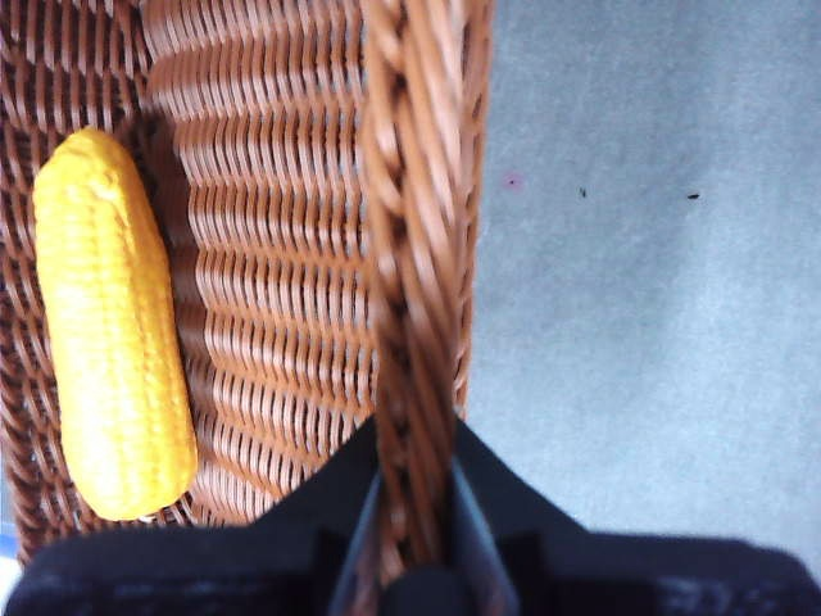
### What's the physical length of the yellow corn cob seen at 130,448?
13.2 cm.

